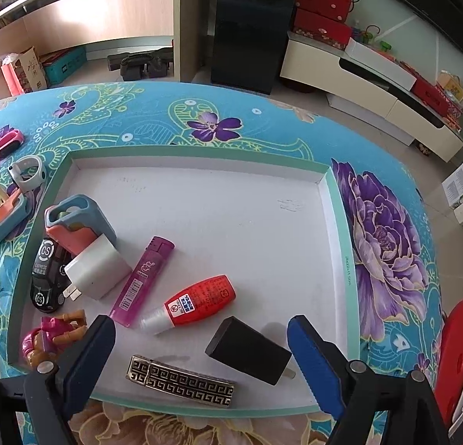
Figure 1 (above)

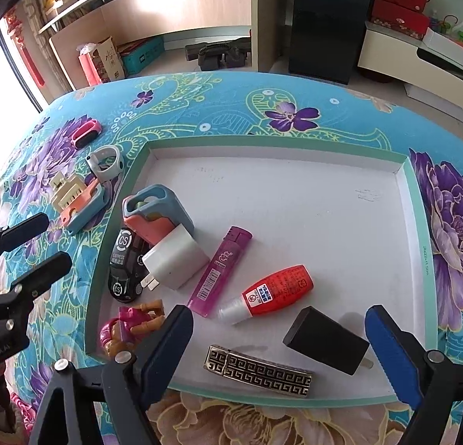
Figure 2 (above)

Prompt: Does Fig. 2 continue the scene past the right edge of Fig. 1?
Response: No

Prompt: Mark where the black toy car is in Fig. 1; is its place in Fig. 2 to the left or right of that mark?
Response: Right

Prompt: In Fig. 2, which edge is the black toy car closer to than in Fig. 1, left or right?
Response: Right

